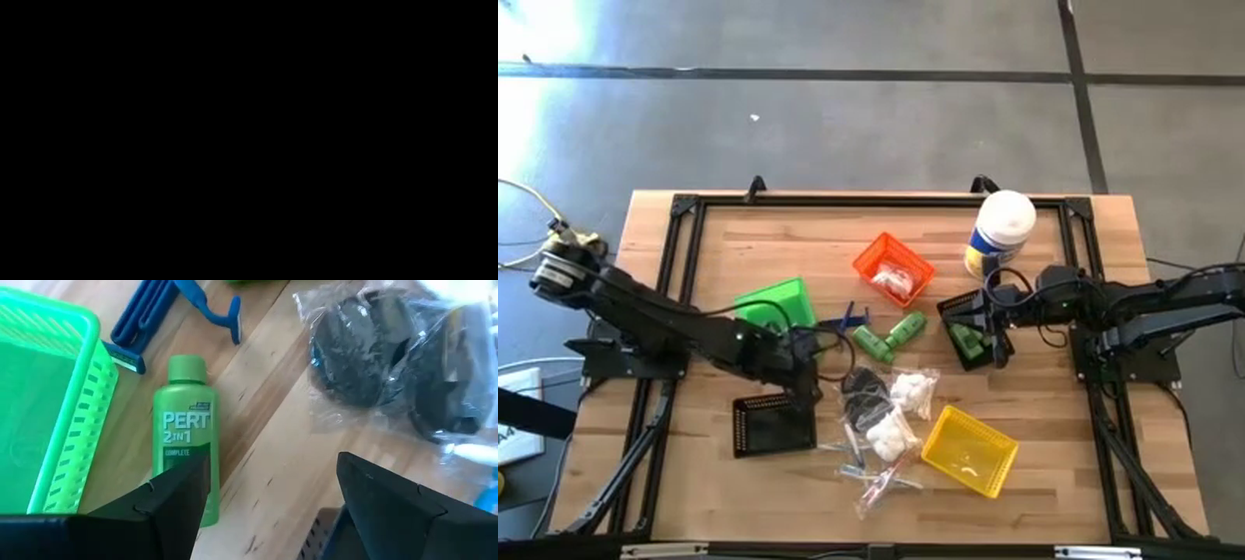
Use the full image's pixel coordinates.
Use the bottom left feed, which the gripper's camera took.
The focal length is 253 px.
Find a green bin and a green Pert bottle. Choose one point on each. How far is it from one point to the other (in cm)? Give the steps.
Green bin: pixel (47, 412), depth ≈ 15.6 cm
Green Pert bottle: pixel (184, 438), depth ≈ 14.1 cm
Offset in the image plane ≈ 9.2 cm
Depth offset = 15.6 - 14.1 = 1.5 cm
Straight-line distance = √(offset in the image plane² + depth offset²) = √(9.2² + 1.5²) = 9.3 cm
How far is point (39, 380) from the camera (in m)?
0.16
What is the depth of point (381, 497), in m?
0.07
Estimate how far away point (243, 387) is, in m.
0.17
